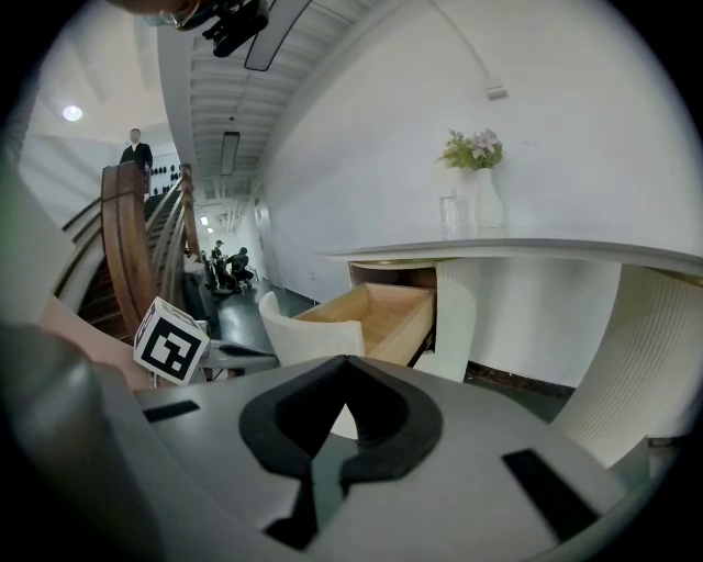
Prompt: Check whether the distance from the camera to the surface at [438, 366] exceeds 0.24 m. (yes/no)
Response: yes

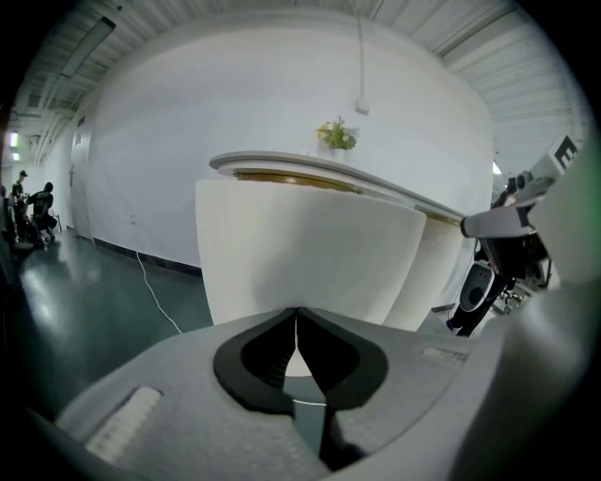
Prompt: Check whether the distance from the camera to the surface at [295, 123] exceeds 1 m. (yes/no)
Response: no

